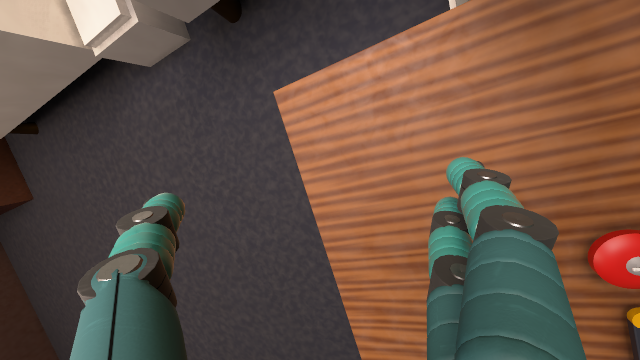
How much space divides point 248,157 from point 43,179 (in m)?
2.358

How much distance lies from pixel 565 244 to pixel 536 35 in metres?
0.311

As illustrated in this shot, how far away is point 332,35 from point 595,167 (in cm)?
109.3

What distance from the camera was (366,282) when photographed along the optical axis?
0.518m

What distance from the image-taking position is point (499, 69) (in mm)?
362

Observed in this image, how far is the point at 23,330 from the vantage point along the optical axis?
301.7cm

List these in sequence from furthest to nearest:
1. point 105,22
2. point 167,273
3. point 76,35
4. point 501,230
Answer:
point 76,35 → point 105,22 → point 167,273 → point 501,230

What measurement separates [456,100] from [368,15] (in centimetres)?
91.9

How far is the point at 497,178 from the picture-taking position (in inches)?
3.77

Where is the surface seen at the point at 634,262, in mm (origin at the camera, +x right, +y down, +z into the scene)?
(420, 110, 331)

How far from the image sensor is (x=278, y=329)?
5.625ft

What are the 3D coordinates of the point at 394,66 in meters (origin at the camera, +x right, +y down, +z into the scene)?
(0.123, -0.187, 0.409)

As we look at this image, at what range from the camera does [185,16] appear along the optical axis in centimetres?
110.7

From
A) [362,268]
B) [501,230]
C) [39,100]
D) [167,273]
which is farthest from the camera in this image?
[39,100]

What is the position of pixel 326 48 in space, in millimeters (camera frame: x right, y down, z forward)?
(31, -626, 1181)

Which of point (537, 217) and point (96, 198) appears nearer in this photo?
point (537, 217)

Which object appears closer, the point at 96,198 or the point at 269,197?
the point at 269,197

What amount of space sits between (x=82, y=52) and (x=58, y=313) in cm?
329.3

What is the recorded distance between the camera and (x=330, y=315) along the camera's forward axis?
153.1cm

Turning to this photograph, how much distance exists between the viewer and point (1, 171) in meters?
2.345

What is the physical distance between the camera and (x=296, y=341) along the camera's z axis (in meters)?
1.681

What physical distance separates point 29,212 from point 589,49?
161.74 inches

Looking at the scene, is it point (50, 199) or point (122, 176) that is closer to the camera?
point (122, 176)
